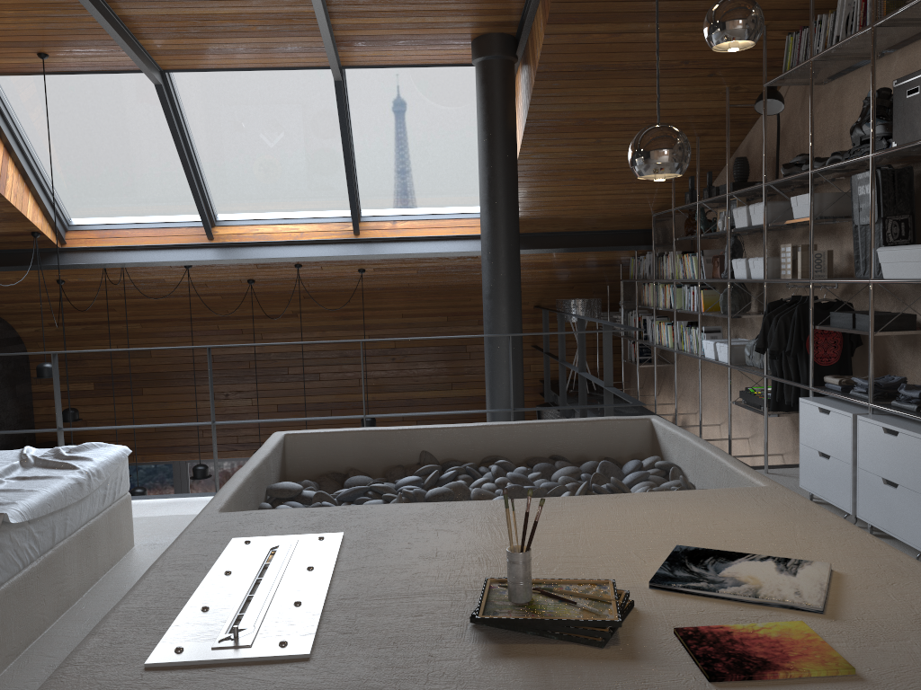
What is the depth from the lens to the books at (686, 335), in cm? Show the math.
Opposite edges: (686, 321), (686, 352)
Real span parallel to the image plane ≈ 25.2 cm
Apparent span = 352 - 321 = 31 px
Focal length ≈ 800 px
Distance from the camera = focal length · real span / apparent span = 800 · 25.2 / 31 = 650.3 cm
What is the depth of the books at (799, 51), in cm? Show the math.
Opposite edges: (807, 27), (788, 70)
Real span parallel to the image plane ≈ 26.8 cm
Apparent span = √((807 - 788)² + (70 - 27)²) = 47 px
Distance from the camera = focal length · real span / apparent span = 800 · 26.8 / 47 = 456.2 cm
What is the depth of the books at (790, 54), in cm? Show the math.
Opposite edges: (793, 31), (787, 71)
Real span parallel to the image plane ≈ 23.1 cm
Apparent span = √((793 - 787)² + (71 - 31)²) = 40 px
Distance from the camera = focal length · real span / apparent span = 800 · 23.1 / 40 = 462.0 cm
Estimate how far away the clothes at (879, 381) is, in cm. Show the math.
Opposite edges: (853, 382), (907, 382)
Real span parallel to the image plane ≈ 26.3 cm
Apparent span = 907 - 853 = 54 px
Distance from the camera = focal length · real span / apparent span = 800 · 26.3 / 54 = 389.6 cm
